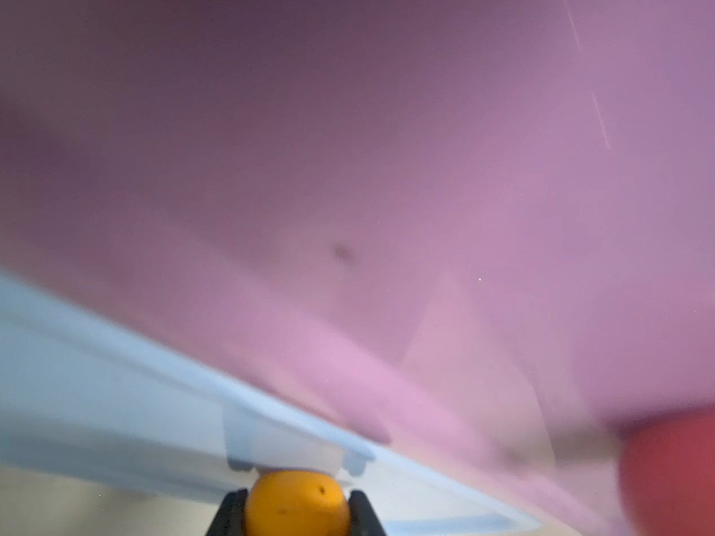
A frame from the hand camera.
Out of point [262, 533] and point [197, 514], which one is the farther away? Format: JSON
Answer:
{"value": "point [197, 514]"}
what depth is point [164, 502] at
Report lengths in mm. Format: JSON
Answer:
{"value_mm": 101}
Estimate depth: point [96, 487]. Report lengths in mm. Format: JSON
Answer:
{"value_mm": 88}
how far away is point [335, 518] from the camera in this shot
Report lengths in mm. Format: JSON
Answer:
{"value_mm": 81}
